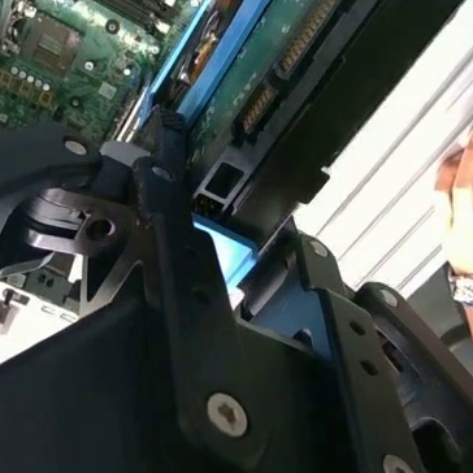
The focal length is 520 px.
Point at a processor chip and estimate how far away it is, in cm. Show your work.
Position in the image: (52, 43)
Edge pixels: (27, 32), (76, 56)
Apparent size = sqrt((76 - 27)^2 + (56 - 32)^2) = 55 px
True size: about 4.3 cm
Depth = focal length * true size / apparent size = 520 * 4.3 / 55 = 40.7 cm
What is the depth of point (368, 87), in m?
0.111
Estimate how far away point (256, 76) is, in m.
0.121
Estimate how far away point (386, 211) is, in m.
0.517
